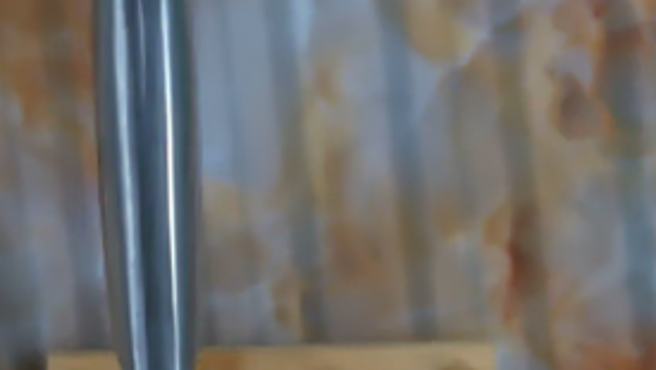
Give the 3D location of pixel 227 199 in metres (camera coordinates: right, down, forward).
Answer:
(-0.036, 0.005, 0.385)

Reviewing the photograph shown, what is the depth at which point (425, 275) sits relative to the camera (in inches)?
15.68

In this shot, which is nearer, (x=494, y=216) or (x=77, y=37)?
(x=77, y=37)

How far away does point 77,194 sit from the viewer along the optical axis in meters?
0.376

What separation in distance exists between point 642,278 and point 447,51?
109 mm

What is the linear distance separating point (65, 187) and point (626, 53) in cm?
20.7

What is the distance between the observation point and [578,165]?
16.07 inches

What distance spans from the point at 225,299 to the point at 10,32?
12.2cm

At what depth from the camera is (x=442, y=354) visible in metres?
0.388

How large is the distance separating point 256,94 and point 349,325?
0.296 feet

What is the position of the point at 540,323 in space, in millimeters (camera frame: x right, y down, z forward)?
(77, 51, 406)

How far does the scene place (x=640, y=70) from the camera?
1.351 feet

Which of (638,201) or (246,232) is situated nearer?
(246,232)

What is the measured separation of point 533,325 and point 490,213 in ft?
0.144

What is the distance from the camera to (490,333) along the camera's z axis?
0.403 metres

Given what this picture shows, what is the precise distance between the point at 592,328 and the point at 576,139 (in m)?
0.069

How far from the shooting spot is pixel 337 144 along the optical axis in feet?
1.288

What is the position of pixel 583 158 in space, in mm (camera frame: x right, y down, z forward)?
(91, -9, 408)

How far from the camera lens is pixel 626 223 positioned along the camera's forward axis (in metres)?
0.411

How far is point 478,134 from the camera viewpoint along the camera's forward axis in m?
0.402
